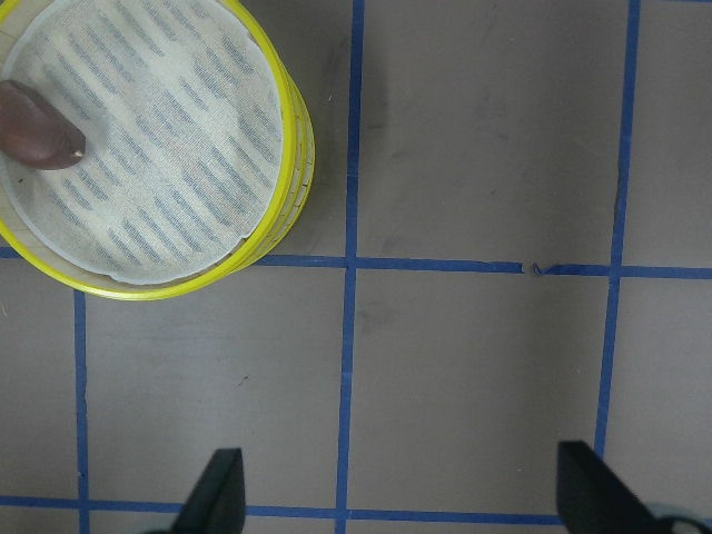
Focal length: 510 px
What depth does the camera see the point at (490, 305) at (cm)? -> 46.6 cm
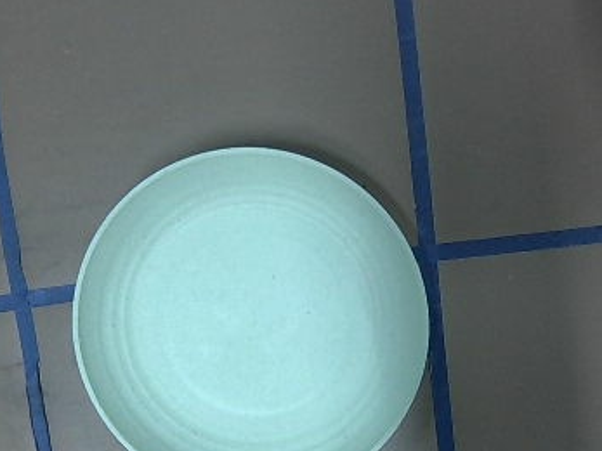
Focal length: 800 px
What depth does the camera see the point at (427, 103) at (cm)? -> 46.5 cm
